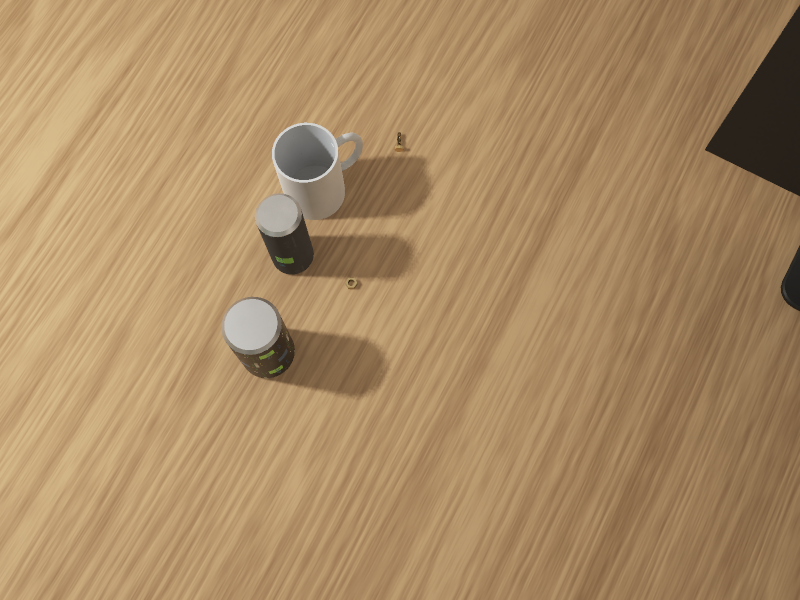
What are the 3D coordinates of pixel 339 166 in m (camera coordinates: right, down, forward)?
(-0.072, -0.160, 1.074)

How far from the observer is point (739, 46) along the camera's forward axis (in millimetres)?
1214

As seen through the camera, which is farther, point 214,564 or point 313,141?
point 313,141

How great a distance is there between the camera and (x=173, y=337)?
43.31 inches

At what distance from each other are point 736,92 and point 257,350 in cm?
72.1

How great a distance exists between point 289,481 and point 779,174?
663mm

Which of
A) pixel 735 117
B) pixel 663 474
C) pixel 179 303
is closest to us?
pixel 735 117

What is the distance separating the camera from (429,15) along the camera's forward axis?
1.236 m

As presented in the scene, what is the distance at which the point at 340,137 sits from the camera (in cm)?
107.3

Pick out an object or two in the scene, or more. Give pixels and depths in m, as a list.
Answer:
- can [258,337]: 0.971 m

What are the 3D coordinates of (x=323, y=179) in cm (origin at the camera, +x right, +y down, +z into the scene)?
(-8.9, -14.1, 104.7)

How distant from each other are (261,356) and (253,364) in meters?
0.034

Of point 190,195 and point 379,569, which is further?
point 190,195

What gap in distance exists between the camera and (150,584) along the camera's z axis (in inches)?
39.82

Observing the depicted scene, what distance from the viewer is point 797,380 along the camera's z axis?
42.19 inches

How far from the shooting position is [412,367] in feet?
3.556

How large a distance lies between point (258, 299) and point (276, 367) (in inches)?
3.94

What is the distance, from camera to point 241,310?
3.219 ft
